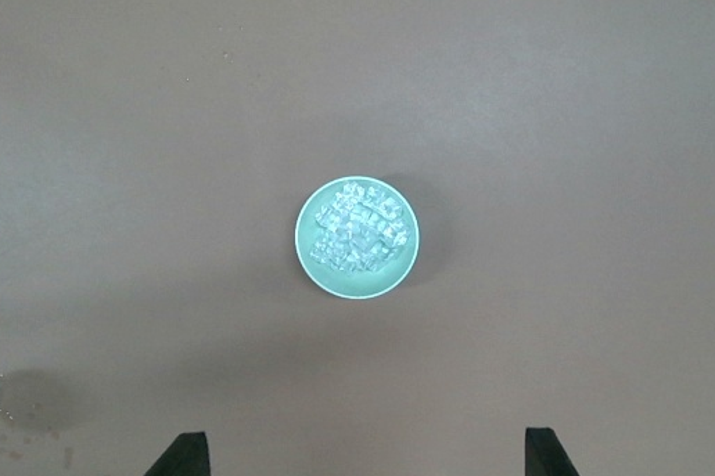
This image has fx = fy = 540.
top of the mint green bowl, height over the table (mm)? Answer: It reaches 40 mm.
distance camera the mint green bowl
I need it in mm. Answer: Depth: 610 mm.
